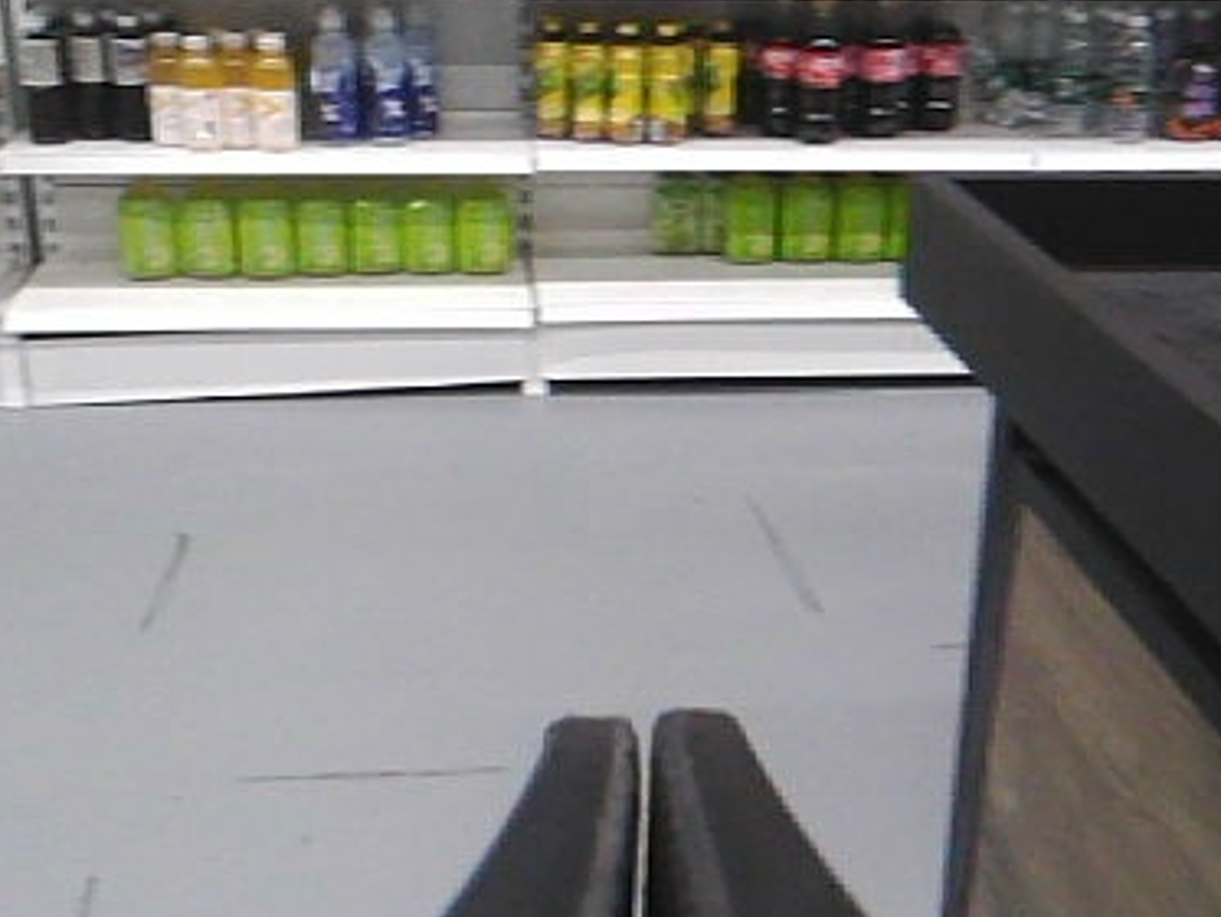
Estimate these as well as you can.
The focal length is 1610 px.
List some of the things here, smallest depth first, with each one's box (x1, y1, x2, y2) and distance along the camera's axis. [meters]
orange juice bottle: [177, 33, 226, 151], 2.645 m
yellow bottle: [249, 33, 301, 151], 2.648 m
dark soda bottle: [65, 7, 111, 141], 2.683 m
dark soda bottle: [16, 10, 75, 144], 2.690 m
dark soda bottle: [105, 13, 151, 141], 2.694 m
clear bottle: [308, 3, 363, 144], 2.718 m
green bottle: [118, 183, 177, 282], 2.808 m
dark soda bottle: [795, 0, 848, 144], 2.809 m
green bottle: [236, 193, 295, 278], 2.832 m
dark soda bottle: [858, 7, 917, 138], 2.840 m
green bottle: [399, 190, 458, 275], 2.883 m
dark soda bottle: [913, 16, 966, 131], 2.883 m
green bottle: [455, 187, 517, 275], 2.886 m
green bottle: [723, 174, 779, 262], 3.006 m
green bottle: [779, 174, 835, 262], 3.021 m

